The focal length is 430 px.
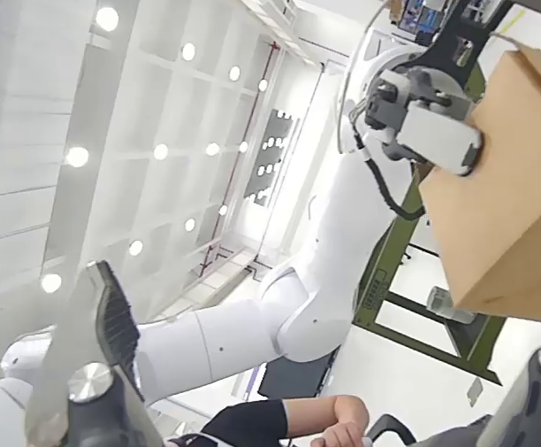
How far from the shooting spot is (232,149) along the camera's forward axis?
721.2cm

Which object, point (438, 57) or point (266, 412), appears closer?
point (438, 57)

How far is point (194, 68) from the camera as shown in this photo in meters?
5.752

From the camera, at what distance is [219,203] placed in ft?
24.403

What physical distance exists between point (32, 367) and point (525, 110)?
0.489m

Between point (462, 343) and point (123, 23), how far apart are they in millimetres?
4783

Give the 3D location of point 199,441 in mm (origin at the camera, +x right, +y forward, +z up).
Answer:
(-139, 802, -406)

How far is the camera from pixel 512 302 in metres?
0.161

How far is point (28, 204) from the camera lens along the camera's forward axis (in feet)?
14.683

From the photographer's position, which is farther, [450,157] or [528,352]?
[528,352]

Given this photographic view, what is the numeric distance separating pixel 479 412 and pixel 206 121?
17.990 ft

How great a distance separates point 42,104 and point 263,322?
4.444 m

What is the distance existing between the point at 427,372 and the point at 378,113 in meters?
2.957

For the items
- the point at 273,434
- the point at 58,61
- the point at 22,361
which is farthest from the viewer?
the point at 58,61

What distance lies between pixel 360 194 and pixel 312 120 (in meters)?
6.803

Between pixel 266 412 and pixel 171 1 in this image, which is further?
pixel 171 1

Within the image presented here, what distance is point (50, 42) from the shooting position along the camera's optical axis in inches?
160.83

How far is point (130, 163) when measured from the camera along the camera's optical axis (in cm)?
543.7

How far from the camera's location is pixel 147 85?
519.6 centimetres

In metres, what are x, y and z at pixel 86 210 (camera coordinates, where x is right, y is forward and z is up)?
(-2.042, 5.009, 0.138)

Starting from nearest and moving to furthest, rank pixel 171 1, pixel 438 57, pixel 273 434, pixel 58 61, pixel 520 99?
pixel 520 99
pixel 438 57
pixel 273 434
pixel 58 61
pixel 171 1

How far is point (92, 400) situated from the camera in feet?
0.262

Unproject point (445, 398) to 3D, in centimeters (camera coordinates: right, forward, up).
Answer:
(99.0, 230.6, -102.6)
